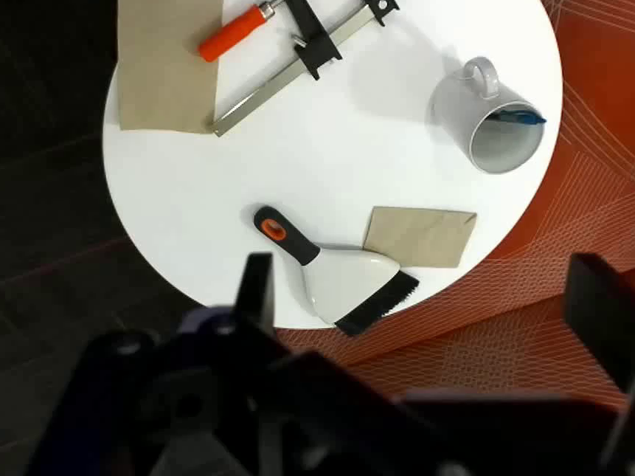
### What is the maximum extent of the mug (mm)? A rough figure will do.
137

### Work out how far the mug is from the camera's viewpoint. Give it in mm. A rough figure will do.
595

### Grasp planning: width of the mug (mm)? A rough figure will do.
81

